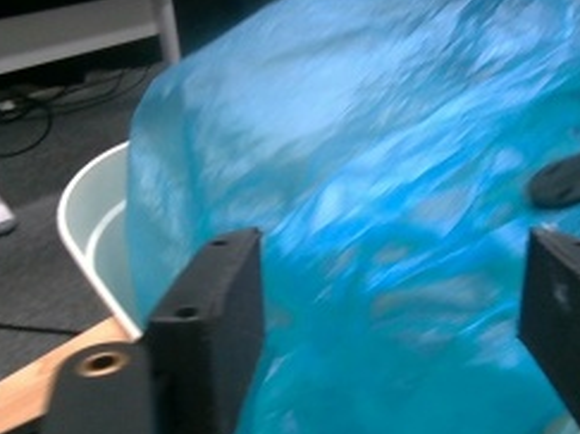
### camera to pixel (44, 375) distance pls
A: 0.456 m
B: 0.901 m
A

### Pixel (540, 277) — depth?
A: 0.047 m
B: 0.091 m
B

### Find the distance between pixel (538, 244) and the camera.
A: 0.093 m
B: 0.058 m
A

